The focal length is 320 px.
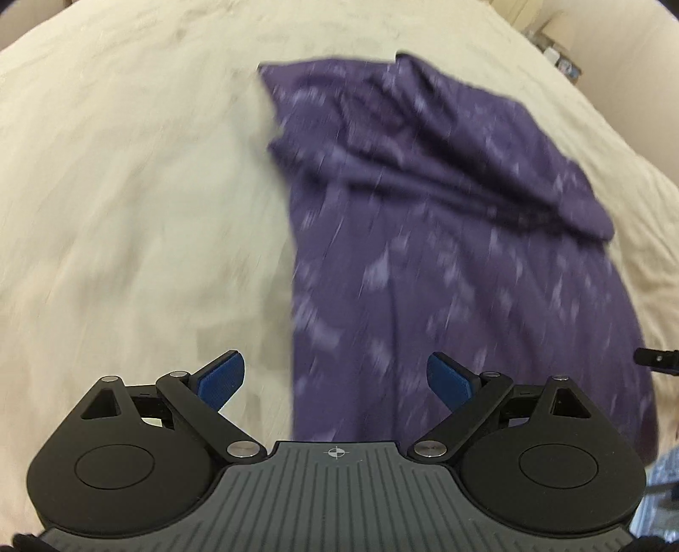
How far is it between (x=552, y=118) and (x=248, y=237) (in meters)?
0.641

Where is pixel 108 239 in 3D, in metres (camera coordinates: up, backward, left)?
(0.027, -0.159, 0.143)

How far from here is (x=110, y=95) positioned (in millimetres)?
205

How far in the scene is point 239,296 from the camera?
176mm

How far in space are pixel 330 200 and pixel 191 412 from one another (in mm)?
163

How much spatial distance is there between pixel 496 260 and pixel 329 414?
17.1cm

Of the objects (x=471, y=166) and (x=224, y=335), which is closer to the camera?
(x=224, y=335)

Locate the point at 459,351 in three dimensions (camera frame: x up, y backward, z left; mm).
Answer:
(-43, -184, -77)

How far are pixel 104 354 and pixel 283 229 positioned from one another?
135 millimetres

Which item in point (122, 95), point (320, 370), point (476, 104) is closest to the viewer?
point (320, 370)

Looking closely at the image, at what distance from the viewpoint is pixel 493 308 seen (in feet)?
0.676

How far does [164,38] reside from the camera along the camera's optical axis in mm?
269

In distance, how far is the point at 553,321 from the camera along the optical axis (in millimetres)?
214

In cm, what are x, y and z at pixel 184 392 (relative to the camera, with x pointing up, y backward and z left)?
(-3.4, -8.5, 4.7)

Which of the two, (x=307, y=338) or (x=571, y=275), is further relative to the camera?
(x=571, y=275)

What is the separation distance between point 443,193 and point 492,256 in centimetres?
6.5

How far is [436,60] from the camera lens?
43.2cm

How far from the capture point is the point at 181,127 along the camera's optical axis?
20.9 cm

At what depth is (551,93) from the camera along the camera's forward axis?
548mm

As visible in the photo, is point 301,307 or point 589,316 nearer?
point 301,307

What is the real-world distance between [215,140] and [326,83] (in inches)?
4.48

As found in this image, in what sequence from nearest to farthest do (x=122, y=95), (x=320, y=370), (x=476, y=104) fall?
(x=320, y=370), (x=122, y=95), (x=476, y=104)

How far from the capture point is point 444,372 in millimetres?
121
